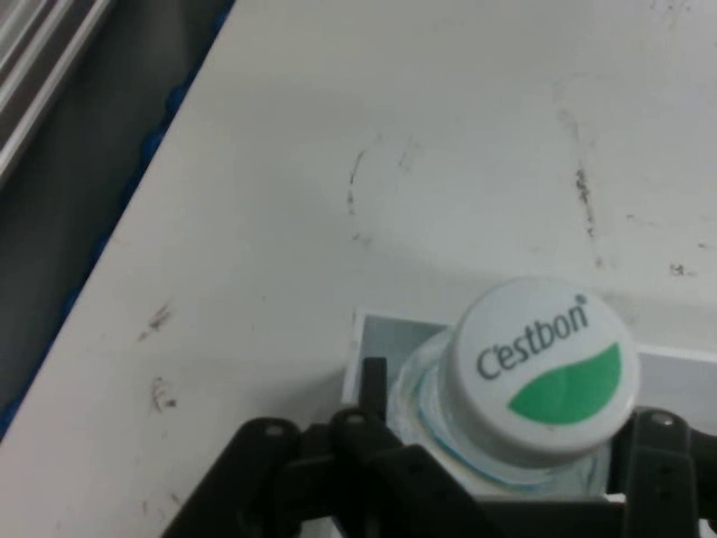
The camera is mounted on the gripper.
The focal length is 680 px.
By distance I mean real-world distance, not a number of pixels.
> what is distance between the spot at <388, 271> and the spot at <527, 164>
0.098 meters
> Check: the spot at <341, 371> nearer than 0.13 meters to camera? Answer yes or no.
no
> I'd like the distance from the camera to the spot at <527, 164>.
0.363 meters
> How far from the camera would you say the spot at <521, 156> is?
0.365 meters
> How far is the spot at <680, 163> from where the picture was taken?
0.363 meters
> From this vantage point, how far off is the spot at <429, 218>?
0.350 meters
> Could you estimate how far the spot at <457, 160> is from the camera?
0.364 meters
